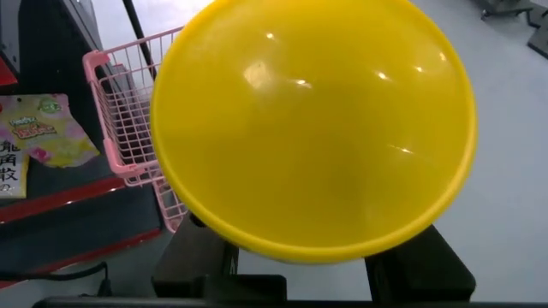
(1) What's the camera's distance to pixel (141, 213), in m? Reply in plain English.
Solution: Pixel (141, 213) appears at a camera distance of 1.068 m.
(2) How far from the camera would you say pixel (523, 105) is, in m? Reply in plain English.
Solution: Relative to the camera, pixel (523, 105) sits at a depth of 1.866 m.
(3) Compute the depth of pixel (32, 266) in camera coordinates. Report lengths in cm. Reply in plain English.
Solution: Relative to the camera, pixel (32, 266) sits at a depth of 96.6 cm.
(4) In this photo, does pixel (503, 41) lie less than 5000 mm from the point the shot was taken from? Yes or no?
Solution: yes
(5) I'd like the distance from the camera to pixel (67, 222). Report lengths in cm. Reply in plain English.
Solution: The distance between the lens and pixel (67, 222) is 102.1 cm.
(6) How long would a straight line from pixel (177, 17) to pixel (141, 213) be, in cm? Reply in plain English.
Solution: Pixel (141, 213) lies at a distance from pixel (177, 17) of about 122.5 cm.
